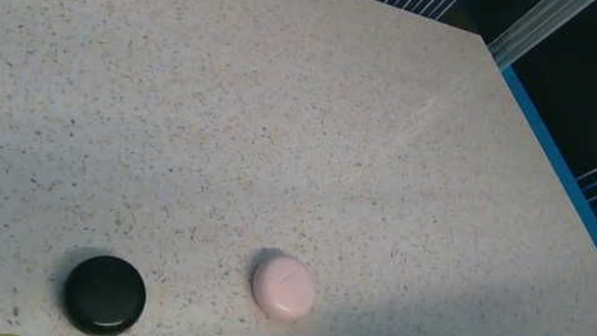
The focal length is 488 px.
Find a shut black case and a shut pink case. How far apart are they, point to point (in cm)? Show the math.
Shut black case: pixel (106, 294), depth ≈ 28.8 cm
Shut pink case: pixel (283, 286), depth ≈ 35.1 cm
Gap in the image plane ≈ 10.9 cm
Depth gap = 35.1 - 28.8 = 6.3 cm
Distance = √(gap in the image plane² + depth gap²) = √(10.9² + 6.3²) = 12.6 cm
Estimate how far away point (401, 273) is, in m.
0.45
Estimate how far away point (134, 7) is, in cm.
44.5
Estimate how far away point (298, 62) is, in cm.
52.5
